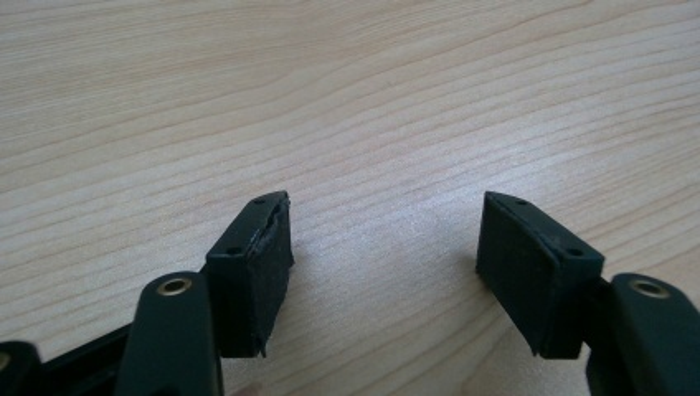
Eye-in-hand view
The surface at [477, 152] is how far from the camera? (Unit: cm) A rough figure will do. Just the number. -> 13
Which one is closer up, the surface at [119, 23] or the surface at [378, 330]? -> surface at [378, 330]
What's the camera's distance to the surface at [448, 235]? (Unit: cm) A rough figure will do. Just the number. -> 11
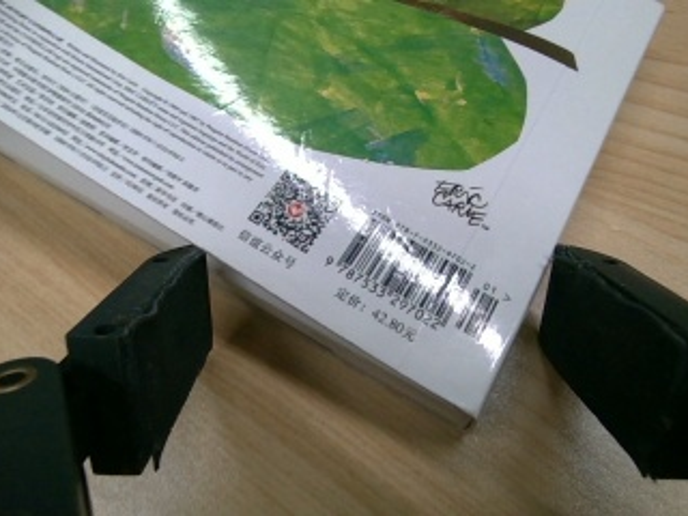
The surface at [173, 29] is how far from the camera? (Unit: cm) A rough figure will do. Just the number. -> 12
Which one is closer up, the surface at [572, 142] or the surface at [600, 418]? -> surface at [600, 418]
What's the camera's distance to the surface at [452, 78]? (Unit: cm) A rough figure will do. Just the number. -> 10
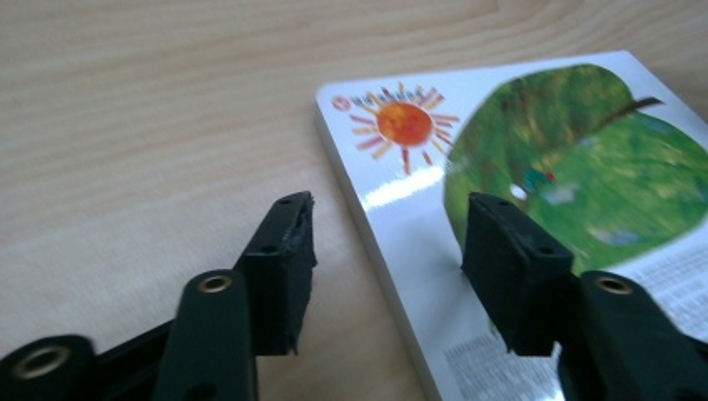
The surface at [645, 316] is how far from the camera? (Unit: cm) A rough figure will do. Just the number. -> 6
Which one is closer up, the surface at [131, 32] or the surface at [192, 172]? -> surface at [192, 172]
What's the camera's distance to the surface at [613, 27]? (Unit: cm) A rough figure will do. Just the number. -> 24
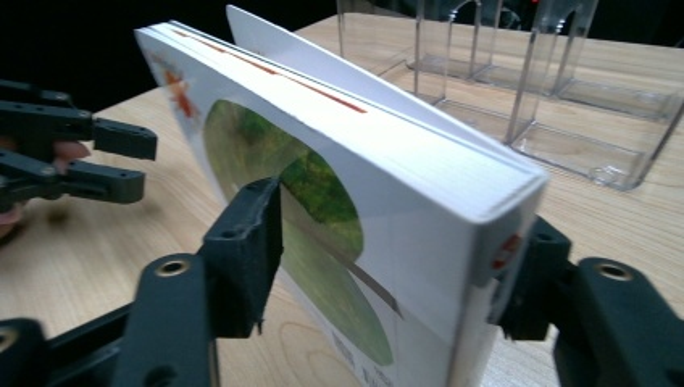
The surface at [436, 44] is how far from the camera? (Unit: cm) A rough figure will do. Just the number. -> 27
Which one is closer up, the surface at [147, 123] or the surface at [517, 362]? -> surface at [517, 362]
What's the camera's distance to the surface at [65, 200]? (Unit: cm) A rough figure will do. Just the number. -> 28
